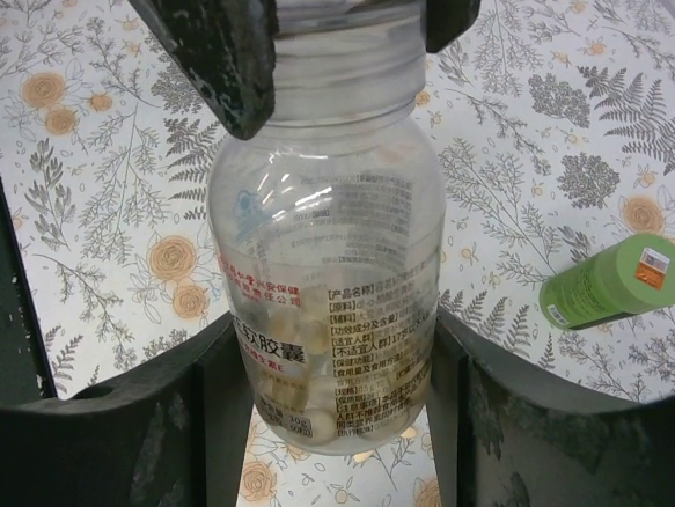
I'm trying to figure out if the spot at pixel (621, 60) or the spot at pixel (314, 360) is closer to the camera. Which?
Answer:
spot at pixel (314, 360)
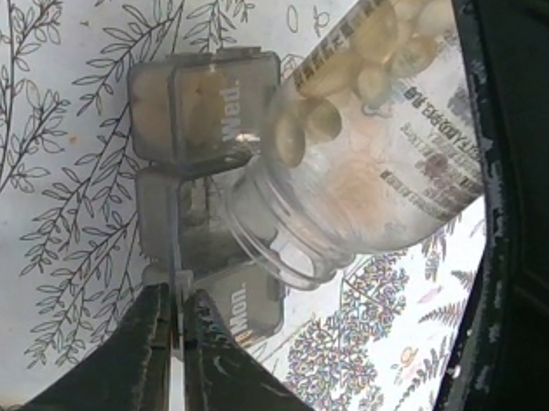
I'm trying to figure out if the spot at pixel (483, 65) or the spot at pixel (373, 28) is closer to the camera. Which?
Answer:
spot at pixel (483, 65)
